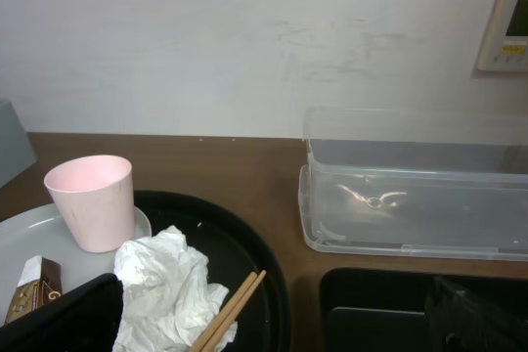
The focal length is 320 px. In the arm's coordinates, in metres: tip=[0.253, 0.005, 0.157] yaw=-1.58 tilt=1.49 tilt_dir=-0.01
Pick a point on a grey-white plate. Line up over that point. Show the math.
Grey-white plate: at (32, 235)
Spot straight below the gripper: below the image
Offset right in the image ~ -0.268 m
Offset up in the image ~ 0.207 m
Image right, in the arm's axes = (cos(yaw), sin(yaw)) = (cos(-1.58), sin(-1.58)) = (-0.009, -1.000)
Image up, in the arm's axes = (-sin(yaw), cos(yaw)) = (1.000, -0.009)
Move = offset right * image right + offset up * image up = -0.268 * (-0.009, -1.000) + 0.207 * (1.000, -0.009) = (0.209, 0.266) m
Target = tip + move = (0.253, 0.005) + (0.209, 0.266) = (0.462, 0.271) m
Distance to move = sqrt(0.209**2 + 0.266**2) = 0.338 m
Lined up before the move (within 0.02 m)? 0.338 >= 0.02, so no
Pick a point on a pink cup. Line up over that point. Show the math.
Pink cup: at (95, 210)
Spot straight below the gripper: below the image
Offset right in the image ~ -0.166 m
Offset up in the image ~ 0.175 m
Image right, in the arm's axes = (cos(yaw), sin(yaw)) = (cos(-1.58), sin(-1.58)) = (-0.009, -1.000)
Image up, in the arm's axes = (-sin(yaw), cos(yaw)) = (1.000, -0.009)
Move = offset right * image right + offset up * image up = -0.166 * (-0.009, -1.000) + 0.175 * (1.000, -0.009) = (0.176, 0.164) m
Target = tip + move = (0.253, 0.005) + (0.176, 0.164) = (0.429, 0.169) m
Distance to move = sqrt(0.176**2 + 0.164**2) = 0.241 m
Lined up before the move (within 0.02 m)? 0.241 >= 0.02, so no
